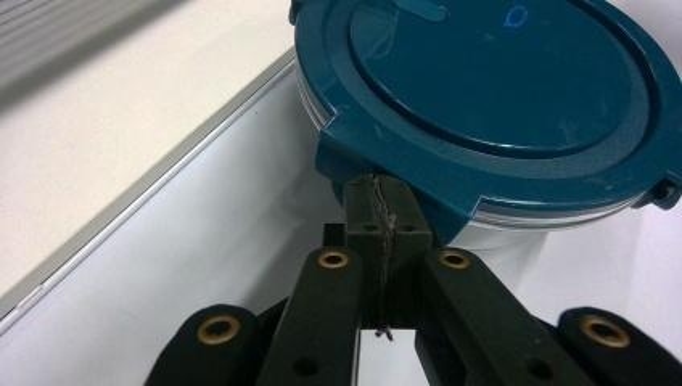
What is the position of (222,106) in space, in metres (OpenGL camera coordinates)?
(-0.060, 0.044, -0.178)

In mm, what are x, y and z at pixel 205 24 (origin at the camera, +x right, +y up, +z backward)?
(-81, 102, -210)

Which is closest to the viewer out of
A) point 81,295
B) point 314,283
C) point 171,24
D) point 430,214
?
point 314,283

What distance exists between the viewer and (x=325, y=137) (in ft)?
0.298

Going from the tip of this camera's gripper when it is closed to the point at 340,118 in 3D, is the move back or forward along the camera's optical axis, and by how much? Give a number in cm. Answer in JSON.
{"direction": "back", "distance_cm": 2.0}

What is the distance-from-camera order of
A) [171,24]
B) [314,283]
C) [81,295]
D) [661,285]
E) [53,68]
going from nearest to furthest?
[314,283] → [81,295] → [661,285] → [53,68] → [171,24]

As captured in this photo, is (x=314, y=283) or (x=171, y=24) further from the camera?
(x=171, y=24)

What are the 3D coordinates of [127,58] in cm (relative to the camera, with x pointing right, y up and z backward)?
(-11.6, 7.3, -18.9)

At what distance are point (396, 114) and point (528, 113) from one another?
38 millimetres

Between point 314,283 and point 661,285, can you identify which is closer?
point 314,283

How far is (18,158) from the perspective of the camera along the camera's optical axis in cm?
15.1

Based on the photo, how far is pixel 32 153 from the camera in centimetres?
15.3

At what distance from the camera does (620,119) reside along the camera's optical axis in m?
0.100

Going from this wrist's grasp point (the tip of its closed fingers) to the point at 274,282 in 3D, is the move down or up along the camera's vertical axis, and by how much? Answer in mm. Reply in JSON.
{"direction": "down", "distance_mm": 31}

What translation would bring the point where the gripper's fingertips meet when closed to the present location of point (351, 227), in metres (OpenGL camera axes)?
(-0.008, -0.001, 0.039)

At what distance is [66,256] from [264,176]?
0.087 metres

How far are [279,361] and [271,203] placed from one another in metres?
0.121

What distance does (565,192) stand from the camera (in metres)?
0.086

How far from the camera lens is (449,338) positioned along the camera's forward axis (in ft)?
0.204

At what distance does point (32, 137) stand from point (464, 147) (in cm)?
18.5

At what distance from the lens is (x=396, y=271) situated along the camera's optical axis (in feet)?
0.244

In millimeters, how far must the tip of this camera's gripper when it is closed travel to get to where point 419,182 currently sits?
31

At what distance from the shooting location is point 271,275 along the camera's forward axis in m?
0.147

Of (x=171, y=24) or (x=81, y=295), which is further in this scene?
(x=171, y=24)

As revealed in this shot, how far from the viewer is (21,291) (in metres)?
0.128

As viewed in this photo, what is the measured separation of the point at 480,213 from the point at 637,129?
5.9 centimetres

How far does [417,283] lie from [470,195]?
0.085ft
